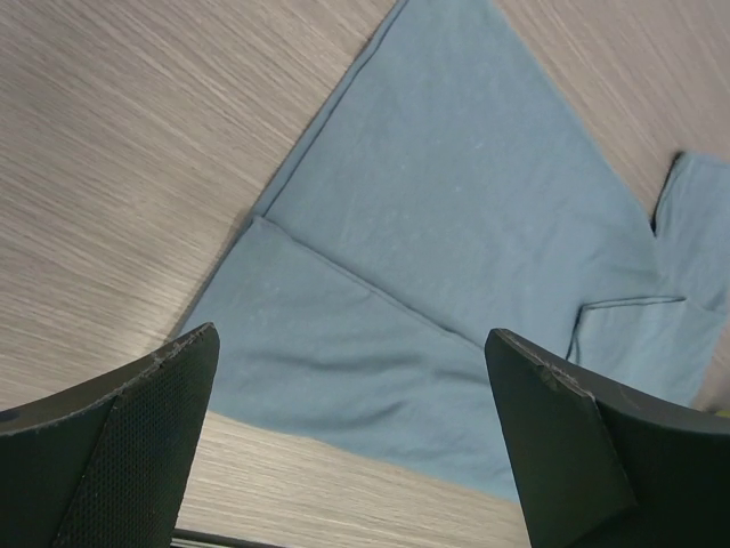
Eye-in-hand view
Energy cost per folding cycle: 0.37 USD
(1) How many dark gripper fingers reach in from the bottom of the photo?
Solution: There are two gripper fingers.
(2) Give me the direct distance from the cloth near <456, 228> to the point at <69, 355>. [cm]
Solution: 28.5 cm.
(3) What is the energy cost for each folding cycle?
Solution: The energy cost is 0.37 USD per folding cycle.
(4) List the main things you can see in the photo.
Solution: Blue-grey fabric, wood-grain surface, two dark gripper fingers
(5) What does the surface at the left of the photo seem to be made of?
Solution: Wood or wood-look laminate
